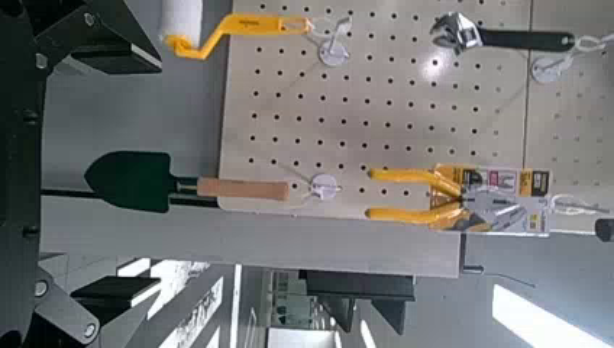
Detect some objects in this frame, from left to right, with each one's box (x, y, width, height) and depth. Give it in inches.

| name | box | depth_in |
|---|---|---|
| yellow paint roller | [159, 0, 152, 59] | 12.4 |
| white pegboard | [219, 0, 311, 219] | 16.1 |
| white round security tag | [311, 174, 29, 26] | 15.8 |
| yellow handled pliers | [366, 170, 160, 61] | 12.8 |
| white pegboard | [526, 0, 88, 231] | 16.2 |

